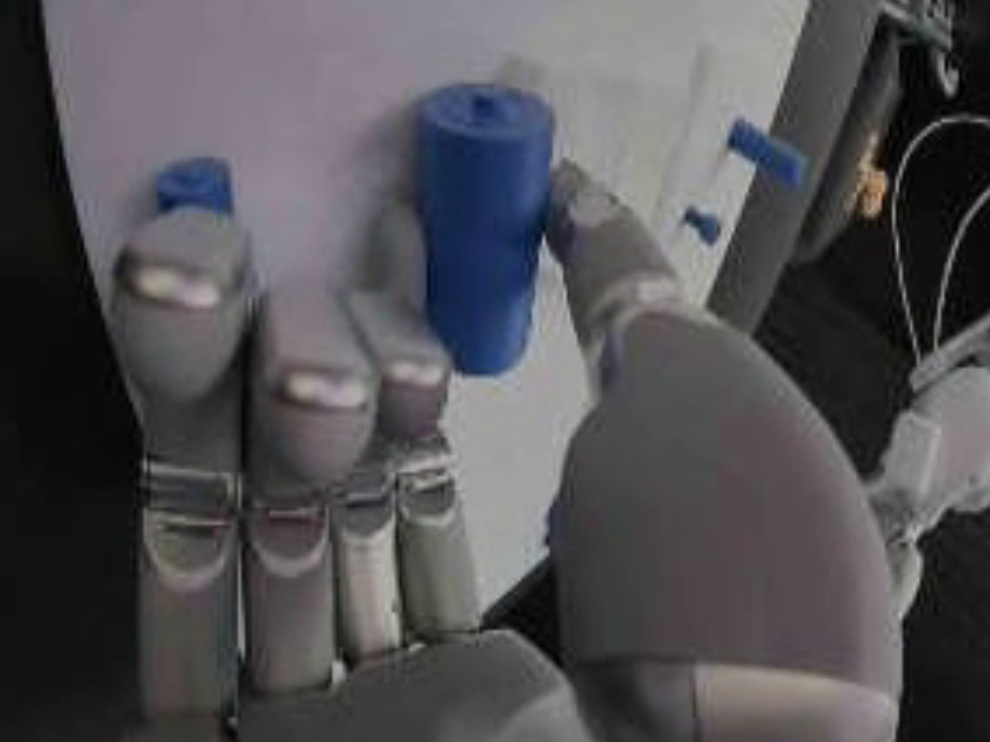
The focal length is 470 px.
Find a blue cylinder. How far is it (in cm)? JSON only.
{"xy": [484, 155], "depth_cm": 9.9}
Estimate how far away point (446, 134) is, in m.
0.10
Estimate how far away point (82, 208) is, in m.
0.07
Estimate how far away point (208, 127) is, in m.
0.08
